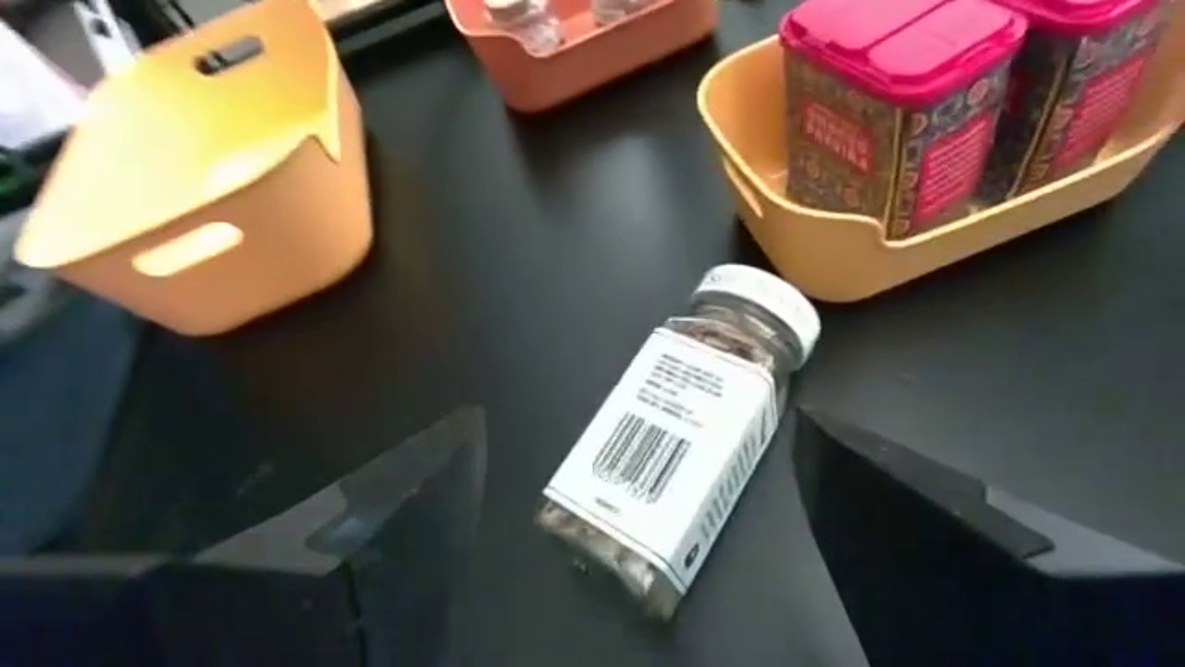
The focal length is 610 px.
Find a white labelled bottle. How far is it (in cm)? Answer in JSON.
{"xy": [684, 436], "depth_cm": 17.3}
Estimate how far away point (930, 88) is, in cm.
17.2
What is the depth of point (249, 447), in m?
0.276
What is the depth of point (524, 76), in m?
0.337
